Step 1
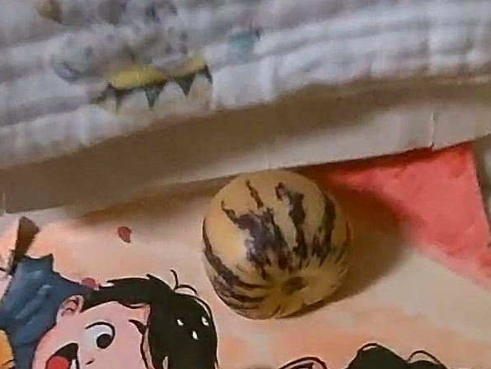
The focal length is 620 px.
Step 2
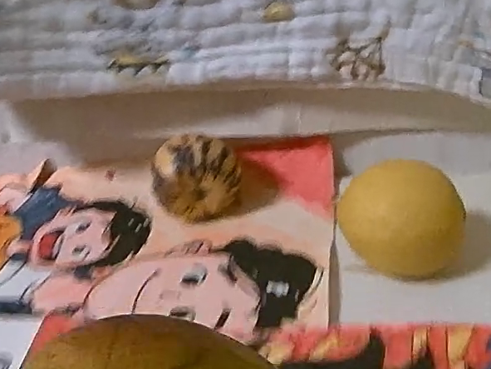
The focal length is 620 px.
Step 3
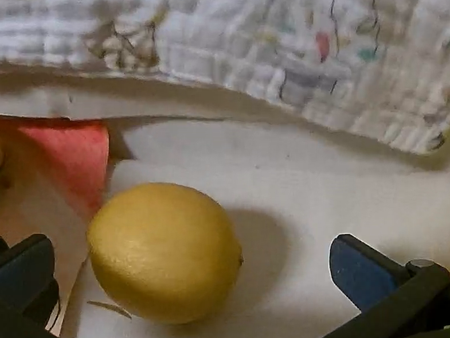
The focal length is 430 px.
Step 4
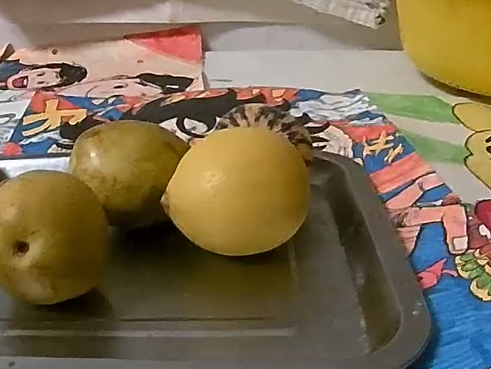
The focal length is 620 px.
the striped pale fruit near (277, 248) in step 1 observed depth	0.197m.
